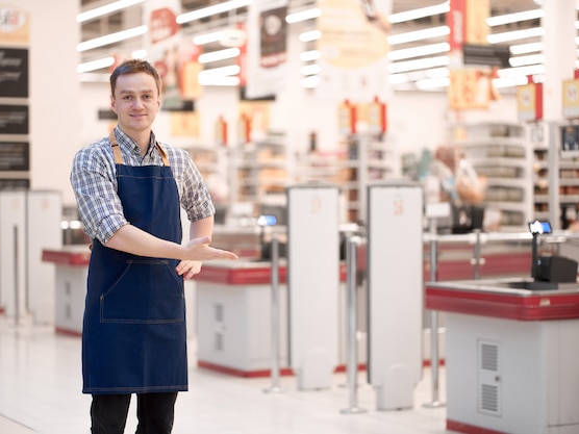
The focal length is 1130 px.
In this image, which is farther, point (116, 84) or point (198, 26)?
point (198, 26)

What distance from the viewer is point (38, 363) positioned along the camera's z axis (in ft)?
28.5

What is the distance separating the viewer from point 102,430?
3246 mm

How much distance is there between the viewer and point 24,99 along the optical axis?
13.6m

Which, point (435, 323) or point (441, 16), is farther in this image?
point (441, 16)

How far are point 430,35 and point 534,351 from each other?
14.9 m

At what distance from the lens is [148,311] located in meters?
3.21

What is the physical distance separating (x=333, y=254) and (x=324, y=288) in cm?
24

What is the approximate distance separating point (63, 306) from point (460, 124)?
32.8ft

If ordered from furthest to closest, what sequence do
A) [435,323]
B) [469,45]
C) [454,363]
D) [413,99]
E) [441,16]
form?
[413,99] → [441,16] → [469,45] → [435,323] → [454,363]

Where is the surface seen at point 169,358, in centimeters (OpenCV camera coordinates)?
(-35, 41, 327)

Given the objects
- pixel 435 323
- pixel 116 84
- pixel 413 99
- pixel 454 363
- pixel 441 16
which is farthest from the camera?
pixel 413 99

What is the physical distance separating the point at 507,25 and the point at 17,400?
18.6 m

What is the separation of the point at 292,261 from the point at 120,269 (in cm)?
423

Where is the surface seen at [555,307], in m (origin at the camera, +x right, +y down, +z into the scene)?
(1.25, 0.43, 5.32)

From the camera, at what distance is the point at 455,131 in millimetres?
19348

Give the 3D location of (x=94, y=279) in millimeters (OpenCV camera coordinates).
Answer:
(-560, 179, 3226)

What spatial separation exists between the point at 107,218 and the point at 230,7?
14476 millimetres

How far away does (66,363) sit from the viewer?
8.70m

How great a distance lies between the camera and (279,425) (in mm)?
6246

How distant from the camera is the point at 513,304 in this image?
5.30 m

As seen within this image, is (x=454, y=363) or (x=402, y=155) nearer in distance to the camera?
(x=454, y=363)

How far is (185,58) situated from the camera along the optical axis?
57.3 ft
